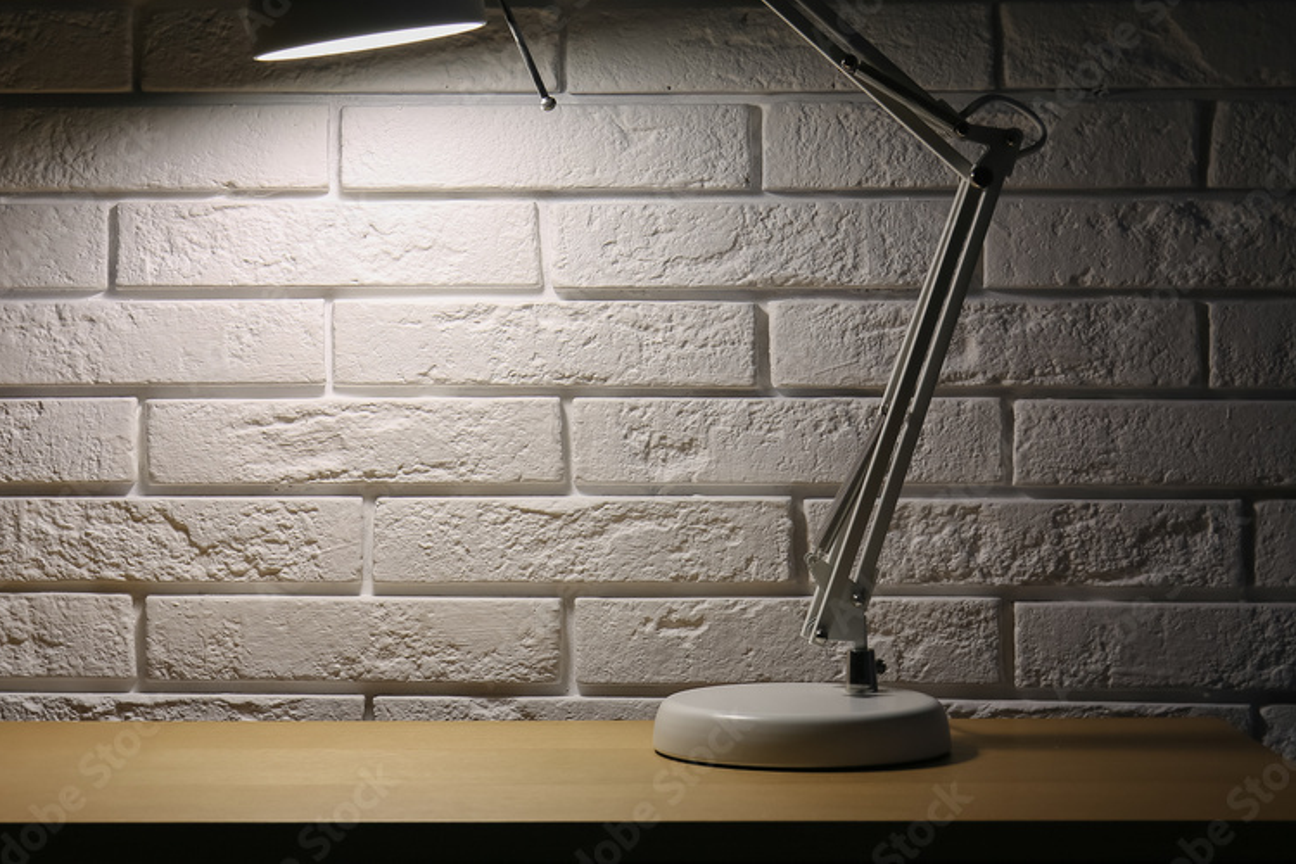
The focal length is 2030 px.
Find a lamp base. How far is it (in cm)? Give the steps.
Pixel: (800, 726)
Edge pixels: (655, 723), (946, 726)
Size in pixels = √((946 - 655)² + (726 - 723)²) = 291 px
True size ≈ 16.0 cm
Distance = focal length · true size / size in pixels = 2030 · 16.0 / 291 = 111.6 cm
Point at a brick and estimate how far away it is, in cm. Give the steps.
Pixel: (992, 344)
Edge pixels: (771, 344), (1196, 344)
Size in pixels = 1196 - 771 = 425 px
True size ≈ 27.0 cm
Distance = focal length · true size / size in pixels = 2030 · 27.0 / 425 = 129.0 cm
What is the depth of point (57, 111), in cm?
131.2
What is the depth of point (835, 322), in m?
1.290
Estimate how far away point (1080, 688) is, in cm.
127.1
